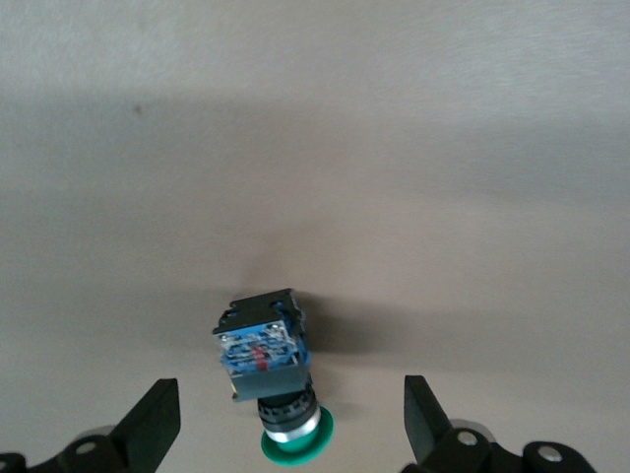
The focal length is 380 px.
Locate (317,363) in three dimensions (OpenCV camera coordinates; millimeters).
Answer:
(0, 65, 202)

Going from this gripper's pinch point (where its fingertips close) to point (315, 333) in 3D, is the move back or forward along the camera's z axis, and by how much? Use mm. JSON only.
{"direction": "forward", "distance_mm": 31}

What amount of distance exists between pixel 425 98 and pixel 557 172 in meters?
0.065

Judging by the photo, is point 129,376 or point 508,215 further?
point 129,376

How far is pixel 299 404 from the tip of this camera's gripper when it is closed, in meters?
0.022

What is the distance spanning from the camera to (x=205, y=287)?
188mm

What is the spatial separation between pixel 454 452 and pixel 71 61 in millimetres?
192

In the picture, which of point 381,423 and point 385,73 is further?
point 381,423

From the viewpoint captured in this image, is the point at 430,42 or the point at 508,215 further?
the point at 508,215

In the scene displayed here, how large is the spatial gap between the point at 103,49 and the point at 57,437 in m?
0.222

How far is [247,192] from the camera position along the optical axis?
0.551ft

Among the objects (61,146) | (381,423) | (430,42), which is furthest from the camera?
(381,423)

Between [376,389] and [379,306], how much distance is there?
52 mm

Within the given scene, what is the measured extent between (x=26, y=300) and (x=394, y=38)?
0.702 ft

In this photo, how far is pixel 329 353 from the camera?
199 millimetres

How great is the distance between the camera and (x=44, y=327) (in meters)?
0.200

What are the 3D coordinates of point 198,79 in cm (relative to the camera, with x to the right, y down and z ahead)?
(-4.8, -6.4, 15.1)

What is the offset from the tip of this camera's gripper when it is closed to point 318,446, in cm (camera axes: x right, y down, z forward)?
(1.0, 3.9, 2.1)

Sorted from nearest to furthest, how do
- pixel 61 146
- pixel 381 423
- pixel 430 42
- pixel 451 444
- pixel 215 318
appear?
pixel 451 444 → pixel 430 42 → pixel 61 146 → pixel 215 318 → pixel 381 423

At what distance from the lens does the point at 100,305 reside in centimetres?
19.3

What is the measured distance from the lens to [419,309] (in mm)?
187

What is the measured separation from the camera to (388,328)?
0.191 meters

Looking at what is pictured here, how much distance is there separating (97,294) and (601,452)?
28.8 cm

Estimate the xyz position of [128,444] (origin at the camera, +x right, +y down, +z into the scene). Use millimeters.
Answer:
(-56, 60, 112)

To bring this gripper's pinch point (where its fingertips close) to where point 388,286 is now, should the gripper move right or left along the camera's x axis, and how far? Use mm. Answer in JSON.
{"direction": "right", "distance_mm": 44}

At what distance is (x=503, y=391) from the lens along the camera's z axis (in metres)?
0.202

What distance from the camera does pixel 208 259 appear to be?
0.596ft
